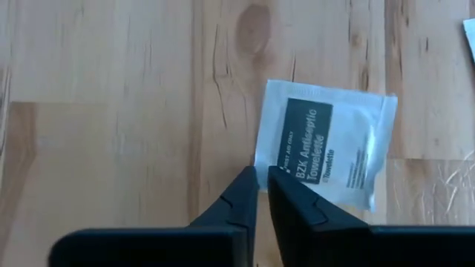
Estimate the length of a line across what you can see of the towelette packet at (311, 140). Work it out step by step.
Actual span ≈ 5.7 cm
Endpoints: (259, 132), (386, 153)
Apparent span = √((386 − 259)² + (153 − 132)²) = 129 px
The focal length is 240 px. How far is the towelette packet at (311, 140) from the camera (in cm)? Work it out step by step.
Depth = focal length × actual span / apparent span = 240 × 5.7 / 129 = 10.6 cm
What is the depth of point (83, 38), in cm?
10.2
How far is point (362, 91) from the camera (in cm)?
10.7
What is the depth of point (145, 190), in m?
0.099
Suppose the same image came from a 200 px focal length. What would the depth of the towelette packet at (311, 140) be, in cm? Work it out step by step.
Depth = focal length × actual span / apparent span = 200 × 5.7 / 129 = 8.8 cm
